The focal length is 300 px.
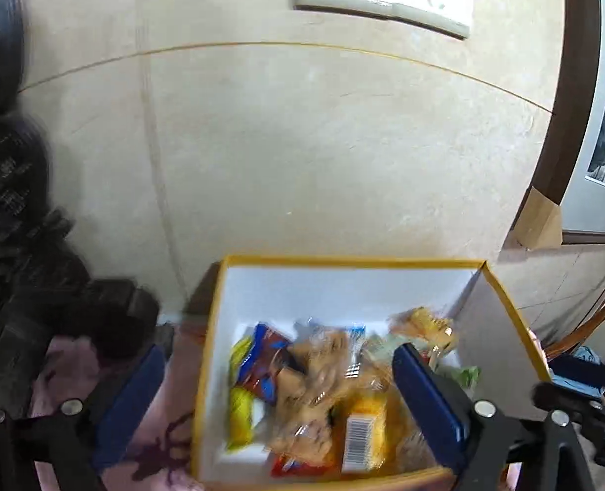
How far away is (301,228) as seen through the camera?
337 millimetres

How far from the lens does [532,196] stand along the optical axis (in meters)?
0.332

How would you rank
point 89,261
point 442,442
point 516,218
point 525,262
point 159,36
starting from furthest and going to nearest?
point 525,262, point 516,218, point 89,261, point 159,36, point 442,442

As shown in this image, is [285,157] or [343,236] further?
[343,236]

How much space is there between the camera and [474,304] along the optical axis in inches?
14.00

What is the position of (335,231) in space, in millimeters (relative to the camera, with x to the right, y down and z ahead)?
(38, -17, 346)

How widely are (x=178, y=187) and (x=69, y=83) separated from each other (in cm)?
16.1

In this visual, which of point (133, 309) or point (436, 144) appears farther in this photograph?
point (436, 144)

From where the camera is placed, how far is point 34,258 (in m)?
0.206

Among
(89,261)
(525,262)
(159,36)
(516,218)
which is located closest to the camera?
(159,36)

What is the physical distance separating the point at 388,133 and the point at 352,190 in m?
0.072

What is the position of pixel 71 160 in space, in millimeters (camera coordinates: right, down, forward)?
(-234, -92, 237)

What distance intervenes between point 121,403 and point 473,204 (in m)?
0.405

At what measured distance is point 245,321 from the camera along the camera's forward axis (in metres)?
0.374

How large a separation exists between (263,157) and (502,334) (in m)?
0.331

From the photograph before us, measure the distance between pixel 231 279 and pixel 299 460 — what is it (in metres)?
0.202

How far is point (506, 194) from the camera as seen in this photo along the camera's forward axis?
1.132 ft

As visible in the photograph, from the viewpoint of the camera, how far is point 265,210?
12.45 inches

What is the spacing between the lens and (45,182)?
0.173 metres

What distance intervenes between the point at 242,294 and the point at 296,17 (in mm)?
293

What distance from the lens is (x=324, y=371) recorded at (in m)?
0.270

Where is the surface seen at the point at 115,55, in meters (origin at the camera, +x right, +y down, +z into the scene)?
(-0.158, -0.171, 0.190)

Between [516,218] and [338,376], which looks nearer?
[338,376]
